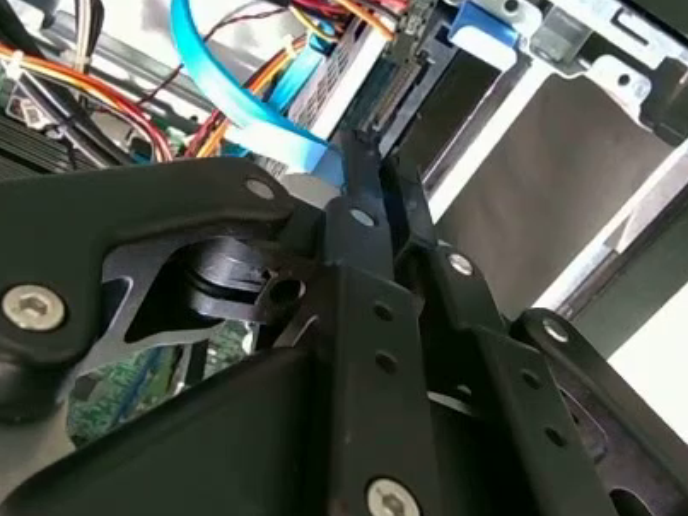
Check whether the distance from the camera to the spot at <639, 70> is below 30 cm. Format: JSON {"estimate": true}
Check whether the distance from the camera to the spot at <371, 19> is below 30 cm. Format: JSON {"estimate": true}
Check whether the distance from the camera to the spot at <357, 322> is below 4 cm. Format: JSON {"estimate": false}
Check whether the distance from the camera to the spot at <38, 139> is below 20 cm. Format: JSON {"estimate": false}
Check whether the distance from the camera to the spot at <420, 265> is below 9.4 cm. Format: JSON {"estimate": false}
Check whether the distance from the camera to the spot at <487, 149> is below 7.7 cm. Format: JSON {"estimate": false}
